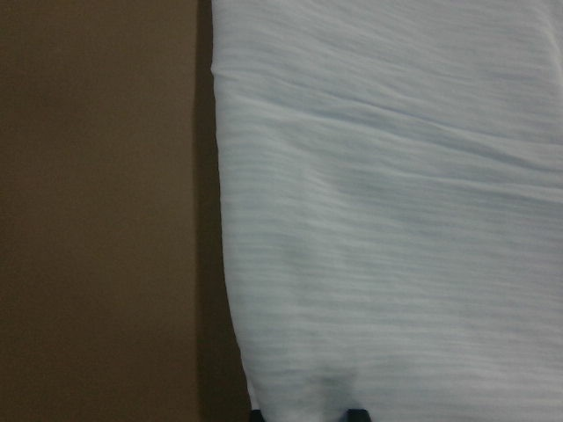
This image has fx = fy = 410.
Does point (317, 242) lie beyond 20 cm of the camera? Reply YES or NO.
NO

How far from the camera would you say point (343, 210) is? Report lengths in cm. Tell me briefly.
Around 17.5 cm.

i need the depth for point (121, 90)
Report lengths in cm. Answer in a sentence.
That's 16.9 cm.

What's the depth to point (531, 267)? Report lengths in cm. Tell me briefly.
Maybe 19.3 cm.

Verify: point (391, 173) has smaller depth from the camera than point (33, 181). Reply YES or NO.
NO

